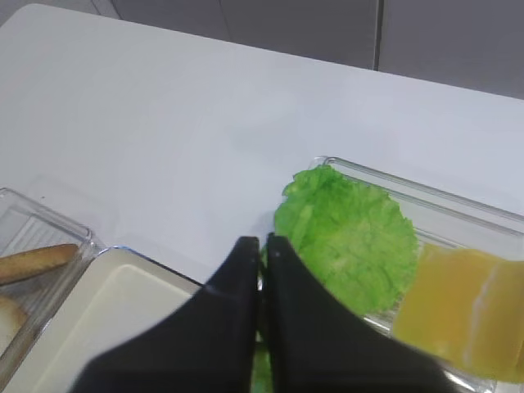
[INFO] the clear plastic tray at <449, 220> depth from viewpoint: 35 cm
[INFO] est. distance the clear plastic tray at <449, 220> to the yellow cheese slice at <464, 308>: 8 cm
